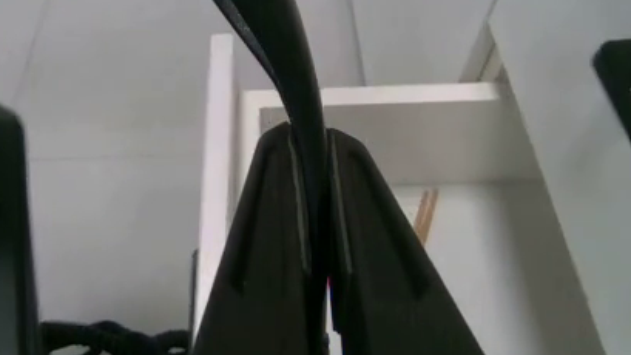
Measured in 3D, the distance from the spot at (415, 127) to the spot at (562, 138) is 14.3cm.
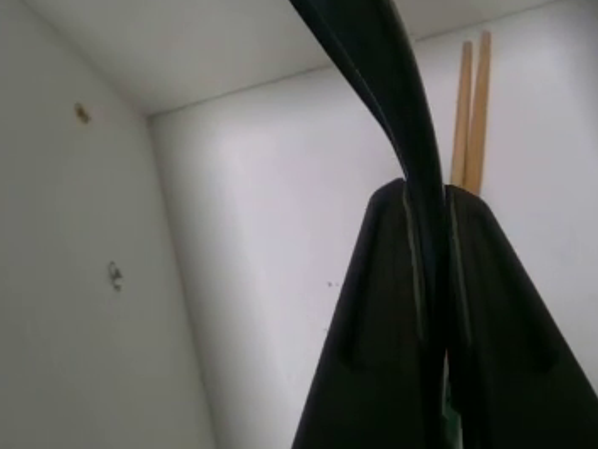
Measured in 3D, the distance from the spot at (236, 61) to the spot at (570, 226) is 17.9cm.
